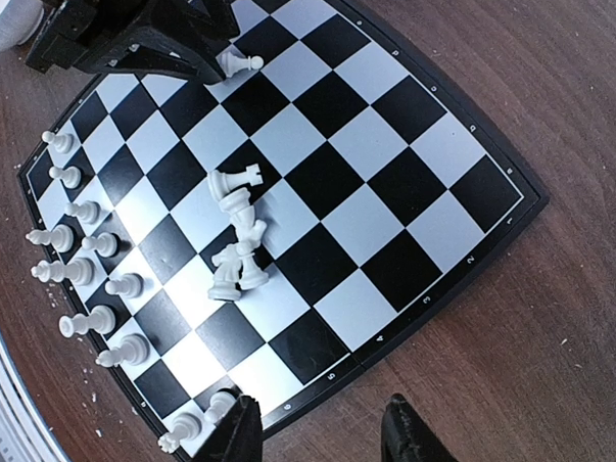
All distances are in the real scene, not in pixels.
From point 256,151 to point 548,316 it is 20 centimeters.
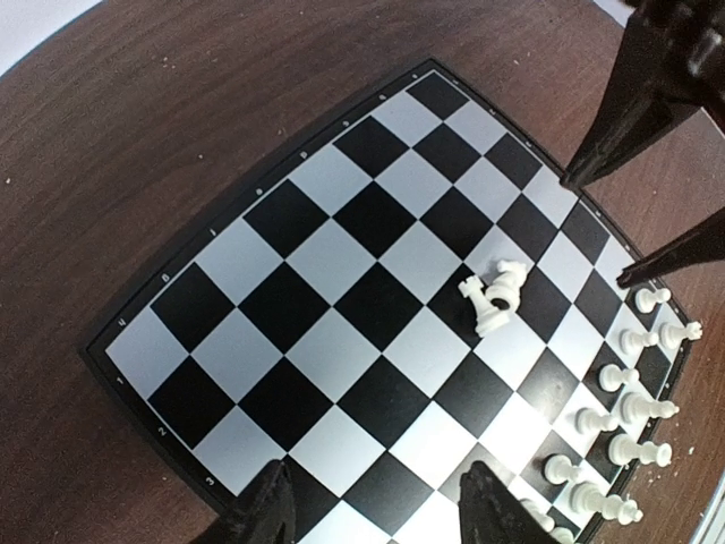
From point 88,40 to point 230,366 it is 30 centimeters.
